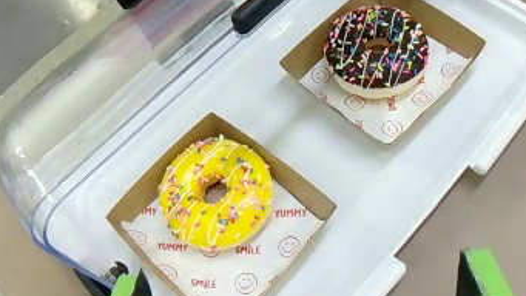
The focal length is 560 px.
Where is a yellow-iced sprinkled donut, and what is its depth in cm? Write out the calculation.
Location: (216, 161)
Edges: (166, 219), (267, 169)
Size in pixels = √((267 − 166)² + (219 − 169)²) = 113 px
Physical size ≈ 9.1 cm
Depth = focal length × physical size / size in pixels = 560 × 9.1 / 113 = 45.1 cm
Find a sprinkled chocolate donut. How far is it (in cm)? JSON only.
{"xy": [377, 48], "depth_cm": 48.5}
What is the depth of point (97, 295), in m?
0.412
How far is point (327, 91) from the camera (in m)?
0.509
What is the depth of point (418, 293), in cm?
41.0
